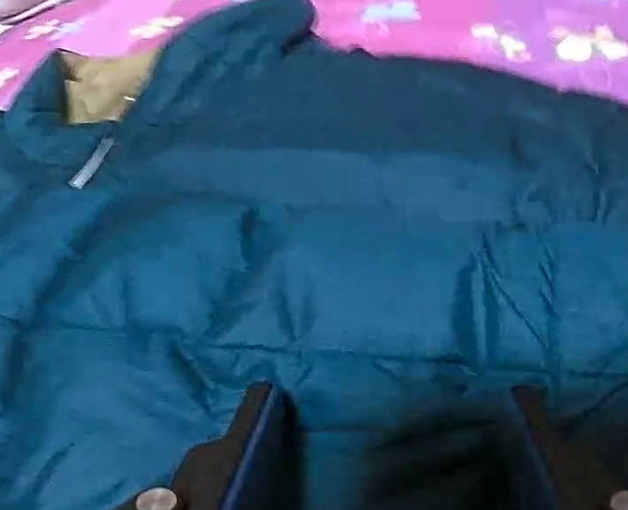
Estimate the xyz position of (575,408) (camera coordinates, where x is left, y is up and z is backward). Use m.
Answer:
(-0.057, -0.034, -0.107)

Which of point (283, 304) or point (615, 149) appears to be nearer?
point (283, 304)

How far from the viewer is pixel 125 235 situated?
0.517ft

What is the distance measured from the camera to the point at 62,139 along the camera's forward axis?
0.26 m

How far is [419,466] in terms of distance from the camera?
0.346 ft

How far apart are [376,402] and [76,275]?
0.319ft

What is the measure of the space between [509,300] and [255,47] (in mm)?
171

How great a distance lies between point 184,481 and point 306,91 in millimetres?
164

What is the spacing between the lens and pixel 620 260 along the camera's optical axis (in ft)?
0.41

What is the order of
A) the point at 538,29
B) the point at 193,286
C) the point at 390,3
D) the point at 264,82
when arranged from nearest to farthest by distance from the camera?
1. the point at 193,286
2. the point at 264,82
3. the point at 538,29
4. the point at 390,3

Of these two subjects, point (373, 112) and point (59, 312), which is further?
point (373, 112)

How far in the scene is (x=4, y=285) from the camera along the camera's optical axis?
0.510 feet

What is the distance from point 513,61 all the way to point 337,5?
0.451 feet

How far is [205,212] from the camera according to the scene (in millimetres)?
155

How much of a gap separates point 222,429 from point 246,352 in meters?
0.02

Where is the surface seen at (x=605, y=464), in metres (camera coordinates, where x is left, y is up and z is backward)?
(-0.061, -0.045, -0.099)

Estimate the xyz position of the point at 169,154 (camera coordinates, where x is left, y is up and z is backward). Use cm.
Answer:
(5.9, 4.0, -21.2)

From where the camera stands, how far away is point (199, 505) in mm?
77

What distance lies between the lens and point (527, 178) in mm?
164

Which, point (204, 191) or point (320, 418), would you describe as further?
point (204, 191)

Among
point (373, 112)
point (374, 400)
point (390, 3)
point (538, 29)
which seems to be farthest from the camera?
point (390, 3)

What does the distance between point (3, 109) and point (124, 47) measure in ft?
0.41

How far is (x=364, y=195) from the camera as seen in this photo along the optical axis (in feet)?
0.58
